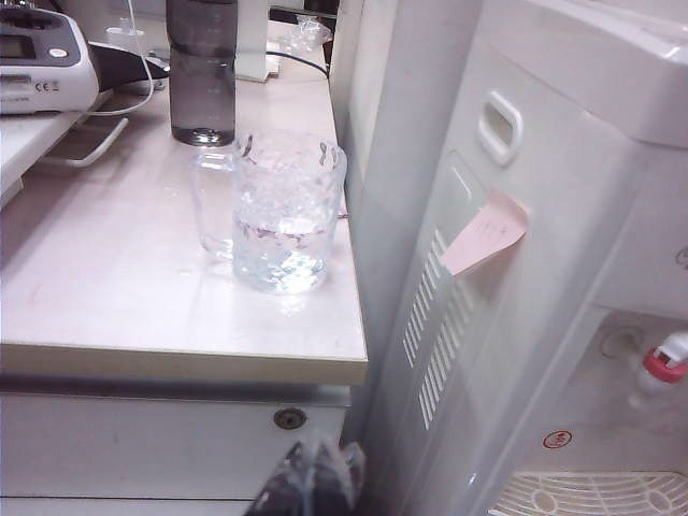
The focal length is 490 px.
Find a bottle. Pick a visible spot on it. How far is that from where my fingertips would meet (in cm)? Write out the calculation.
Where the fingertips would meet: at (305, 455), depth ~ 9.5 cm
Bottle: at (201, 26), depth ~ 49.2 cm
Forward = object depth - fingertip depth = 49.2 - 9.5 = 39.7 cm
Right of the fingertips ~ -14.3 cm
Down from the fingertips ~ -27.2 cm
Straight-line distance = sqrt(forward**2 + right**2 + down**2) = sqrt(39.7**2 + (-14.3)**2 + (-27.2)**2) = 50.2 cm
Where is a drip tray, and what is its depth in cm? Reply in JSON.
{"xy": [553, 493], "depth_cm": 46.3}
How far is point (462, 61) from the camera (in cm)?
50.8
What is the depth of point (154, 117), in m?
0.601
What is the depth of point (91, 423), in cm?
34.2
